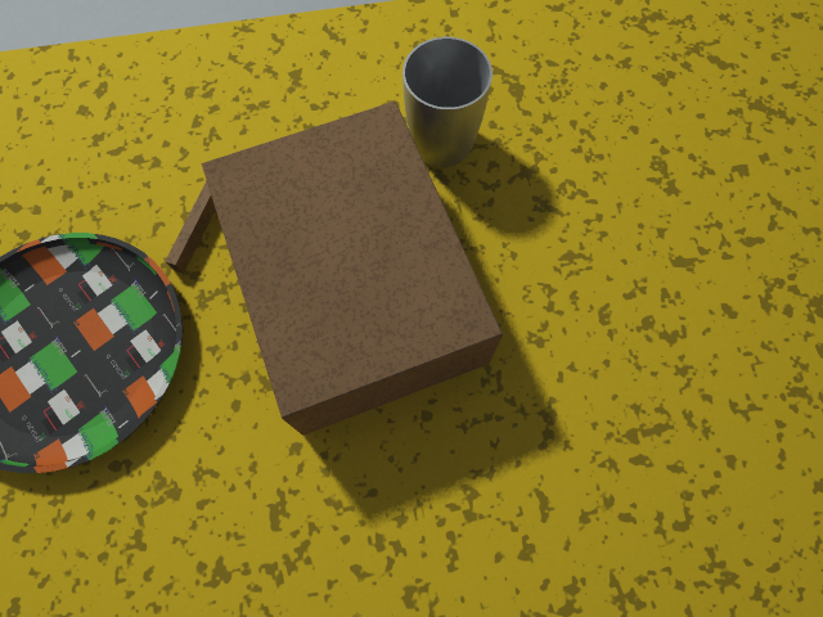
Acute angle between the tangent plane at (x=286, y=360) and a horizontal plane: 0°
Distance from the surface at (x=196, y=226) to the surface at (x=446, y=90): 21 cm
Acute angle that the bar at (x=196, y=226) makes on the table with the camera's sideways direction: 71°
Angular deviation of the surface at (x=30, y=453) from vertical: 66°
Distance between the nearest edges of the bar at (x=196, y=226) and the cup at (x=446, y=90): 14 cm
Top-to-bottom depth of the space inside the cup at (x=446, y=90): 7 cm
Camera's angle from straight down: 20°
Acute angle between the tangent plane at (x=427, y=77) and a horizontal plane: 86°
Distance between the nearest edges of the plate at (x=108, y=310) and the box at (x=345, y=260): 5 cm
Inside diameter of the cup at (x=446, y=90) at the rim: 6 cm
